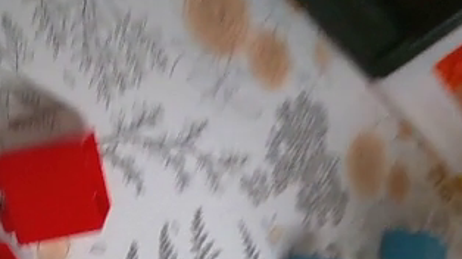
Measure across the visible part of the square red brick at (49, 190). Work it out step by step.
Actual size ≈ 3.3 cm
Endpoints: (39, 142), (60, 239)
Size in pixels = √((60 − 39)² + (239 − 142)²) = 99 px
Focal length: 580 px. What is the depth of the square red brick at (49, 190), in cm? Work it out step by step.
Depth = focal length × actual size ÷ size in pixels = 580 × 3.3 ÷ 99 = 19.3 cm
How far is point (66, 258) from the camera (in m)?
0.218
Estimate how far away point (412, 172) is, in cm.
40.1
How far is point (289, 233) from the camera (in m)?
0.310
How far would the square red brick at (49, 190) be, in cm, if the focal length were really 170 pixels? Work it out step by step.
Depth = focal length × actual size ÷ size in pixels = 170 × 3.3 ÷ 99 = 5.7 cm
